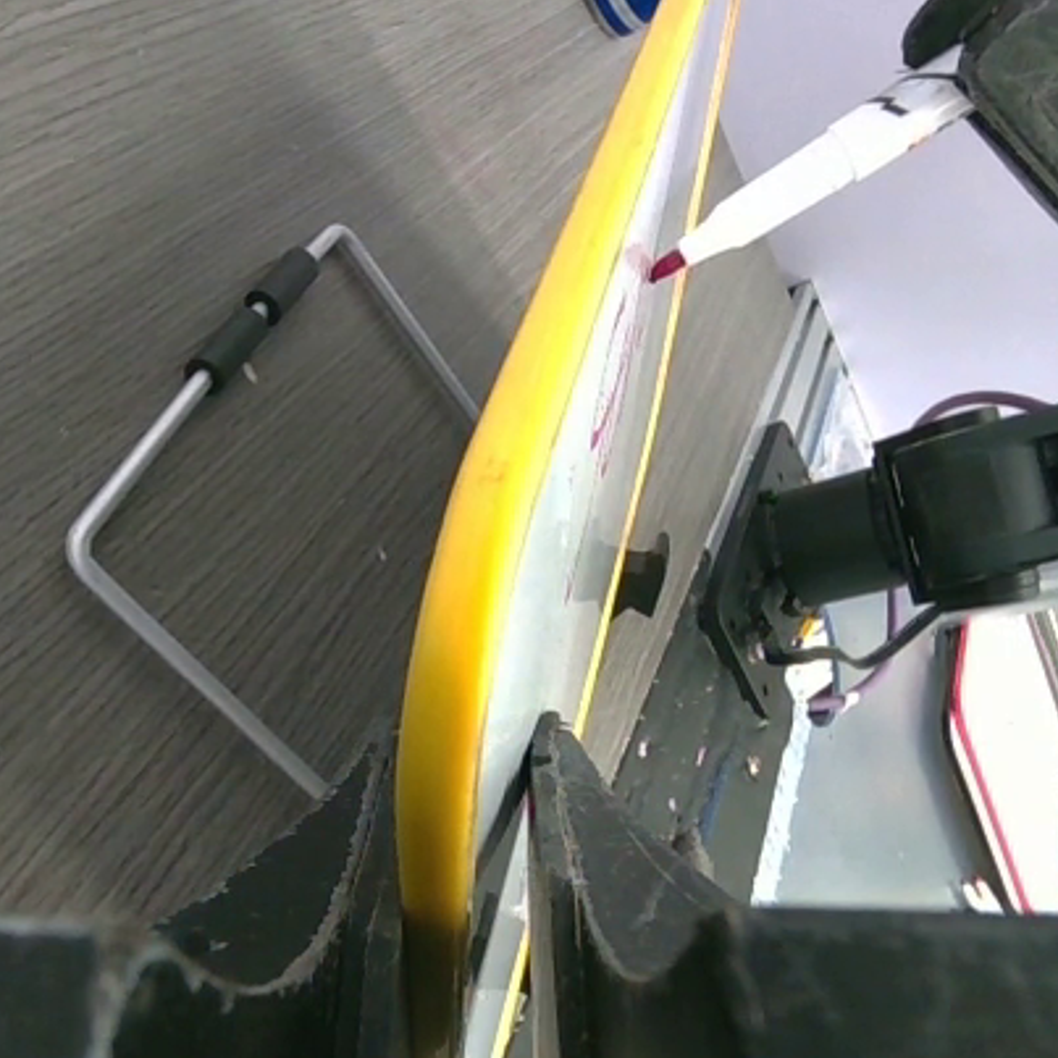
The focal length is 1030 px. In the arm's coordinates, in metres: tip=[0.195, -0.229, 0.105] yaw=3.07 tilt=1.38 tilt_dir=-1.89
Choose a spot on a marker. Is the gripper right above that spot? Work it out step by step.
Marker: at (922, 103)
Going straight down, the gripper lands at: (98, 824)
Error right in the picture ≈ 0.021 m
Error up in the picture ≈ 0.093 m
Picture right, in the arm's axes = (cos(yaw), sin(yaw)) = (cos(3.07), sin(3.07)) = (-0.997, 0.072)
Picture up, in the arm's axes = (-sin(yaw), cos(yaw)) = (-0.072, -0.997)
Move = error right * picture right + error up * picture up = 0.021 * (-0.997, 0.072) + 0.093 * (-0.072, -0.997) = (-0.028, -0.091) m
Goal = tip + move = (0.195, -0.229) + (-0.028, -0.091) = (0.167, -0.320) m
Length of the move = sqrt((-0.028)^2 + (-0.091)^2) = 0.095 m
Lined up (within 0.02 m)? 0.095 >= 0.02, so no
